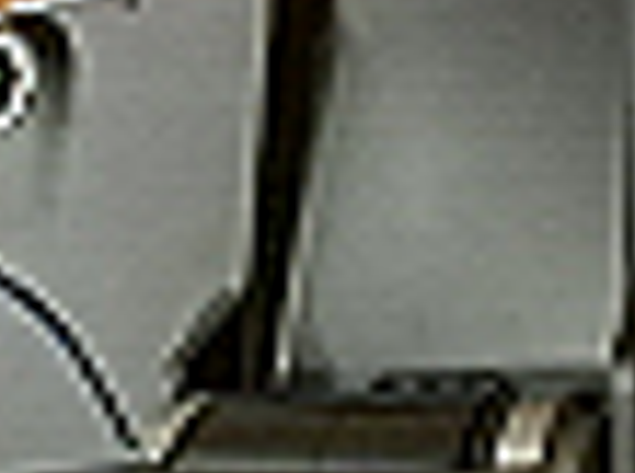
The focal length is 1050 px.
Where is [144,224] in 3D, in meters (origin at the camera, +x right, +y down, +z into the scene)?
(-0.085, -0.005, 0.559)

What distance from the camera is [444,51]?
1.762 feet

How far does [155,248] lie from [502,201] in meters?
0.178

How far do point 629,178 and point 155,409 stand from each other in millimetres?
252

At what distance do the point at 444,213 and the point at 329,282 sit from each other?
0.224 ft

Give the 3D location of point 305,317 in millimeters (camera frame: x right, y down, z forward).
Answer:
(-4, 41, 529)

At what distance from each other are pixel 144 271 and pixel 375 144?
5.22 inches

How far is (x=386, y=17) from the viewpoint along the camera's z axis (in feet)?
1.835

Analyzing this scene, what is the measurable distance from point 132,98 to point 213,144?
0.209 ft

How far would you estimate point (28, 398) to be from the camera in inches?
22.55

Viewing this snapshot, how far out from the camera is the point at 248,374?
1.671 ft

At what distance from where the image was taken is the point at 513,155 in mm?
499

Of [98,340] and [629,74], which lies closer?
[629,74]

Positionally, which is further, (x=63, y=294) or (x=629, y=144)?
(x=63, y=294)

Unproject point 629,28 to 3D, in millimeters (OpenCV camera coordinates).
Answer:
(136, -92, 448)

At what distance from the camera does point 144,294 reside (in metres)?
0.547

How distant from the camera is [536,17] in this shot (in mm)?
515

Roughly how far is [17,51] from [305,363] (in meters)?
0.245

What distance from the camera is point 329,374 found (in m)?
0.511

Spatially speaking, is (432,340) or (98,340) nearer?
(432,340)

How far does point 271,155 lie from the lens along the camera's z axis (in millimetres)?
539
